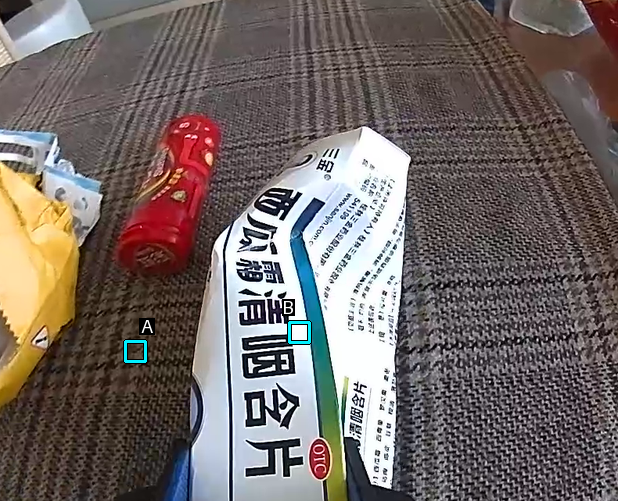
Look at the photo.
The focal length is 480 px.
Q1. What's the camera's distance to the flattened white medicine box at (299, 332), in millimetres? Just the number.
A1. 122

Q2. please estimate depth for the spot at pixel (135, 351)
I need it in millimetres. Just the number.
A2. 190

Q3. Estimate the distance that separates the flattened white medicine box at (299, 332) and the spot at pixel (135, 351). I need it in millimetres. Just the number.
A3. 100

